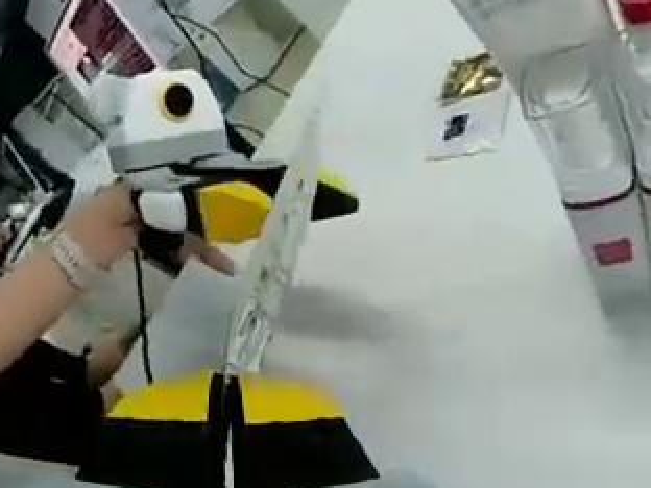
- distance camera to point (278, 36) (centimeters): 336.7
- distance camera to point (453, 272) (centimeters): 25.4
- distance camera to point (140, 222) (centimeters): 29.4
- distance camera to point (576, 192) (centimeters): 12.5
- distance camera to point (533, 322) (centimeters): 20.0
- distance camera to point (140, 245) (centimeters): 31.0
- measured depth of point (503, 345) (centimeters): 20.4
